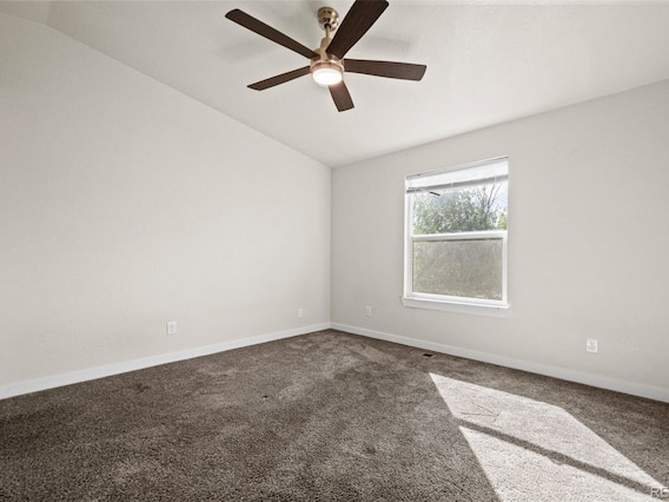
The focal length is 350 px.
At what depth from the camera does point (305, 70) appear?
234 centimetres

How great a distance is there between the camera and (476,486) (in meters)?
1.56

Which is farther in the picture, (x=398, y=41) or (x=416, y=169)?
(x=416, y=169)

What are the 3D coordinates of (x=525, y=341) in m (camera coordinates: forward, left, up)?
(3.11, -1.77, -0.83)

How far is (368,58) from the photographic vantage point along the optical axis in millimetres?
2688

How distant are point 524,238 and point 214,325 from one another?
3.32 m

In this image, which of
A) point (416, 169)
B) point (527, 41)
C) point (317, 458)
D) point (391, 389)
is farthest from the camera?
point (416, 169)

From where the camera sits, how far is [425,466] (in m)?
1.72

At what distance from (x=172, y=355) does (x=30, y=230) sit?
162cm

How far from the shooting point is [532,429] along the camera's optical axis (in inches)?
80.9

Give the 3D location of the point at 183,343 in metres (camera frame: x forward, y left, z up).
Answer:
(3.68, 1.57, -0.96)

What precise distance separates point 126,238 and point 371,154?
2874 millimetres

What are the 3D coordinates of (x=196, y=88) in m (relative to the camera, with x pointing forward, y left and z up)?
(3.55, 1.38, 1.63)

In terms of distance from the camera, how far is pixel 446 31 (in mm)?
2307

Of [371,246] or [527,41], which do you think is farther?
[371,246]

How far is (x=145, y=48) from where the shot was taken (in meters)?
3.06

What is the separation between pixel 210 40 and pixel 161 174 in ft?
4.51

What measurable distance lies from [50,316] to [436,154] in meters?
3.93

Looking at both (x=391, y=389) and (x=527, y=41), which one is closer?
(x=527, y=41)

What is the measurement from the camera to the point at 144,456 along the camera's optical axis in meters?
1.87

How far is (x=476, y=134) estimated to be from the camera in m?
3.47

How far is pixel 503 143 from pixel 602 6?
4.59 feet

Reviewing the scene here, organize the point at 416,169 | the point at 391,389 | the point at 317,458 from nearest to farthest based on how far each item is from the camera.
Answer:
the point at 317,458, the point at 391,389, the point at 416,169
